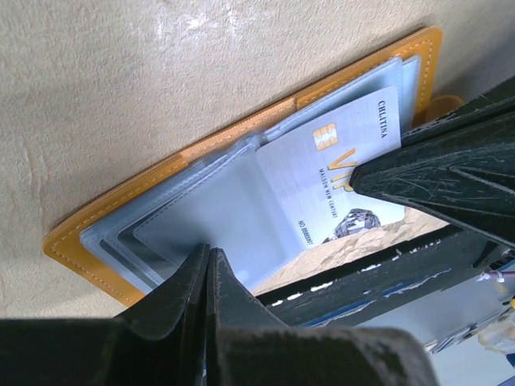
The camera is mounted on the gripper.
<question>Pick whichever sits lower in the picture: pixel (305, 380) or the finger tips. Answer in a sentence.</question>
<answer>Pixel (305, 380) is lower in the picture.</answer>
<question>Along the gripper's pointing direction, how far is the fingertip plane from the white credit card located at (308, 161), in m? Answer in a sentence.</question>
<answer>Projected onto the approach axis, the distance from the fingertips to the white credit card located at (308, 161) comes to 0.022 m.</answer>
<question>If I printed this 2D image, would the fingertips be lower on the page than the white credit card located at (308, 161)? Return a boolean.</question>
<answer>True.</answer>
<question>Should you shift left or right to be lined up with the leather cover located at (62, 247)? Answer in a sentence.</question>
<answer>Relative to the end effector, the leather cover located at (62, 247) falls on the left.</answer>
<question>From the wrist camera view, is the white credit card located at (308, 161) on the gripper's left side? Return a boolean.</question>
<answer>False</answer>
